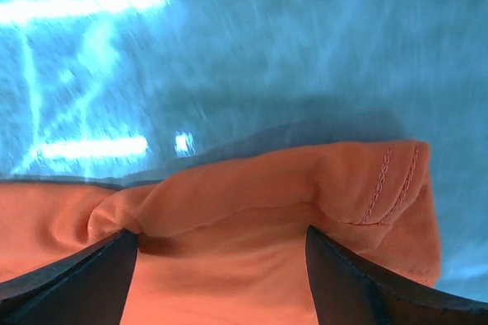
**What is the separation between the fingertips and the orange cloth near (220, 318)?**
~2 in

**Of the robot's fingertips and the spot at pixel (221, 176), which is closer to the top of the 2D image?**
the spot at pixel (221, 176)

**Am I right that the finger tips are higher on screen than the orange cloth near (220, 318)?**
yes

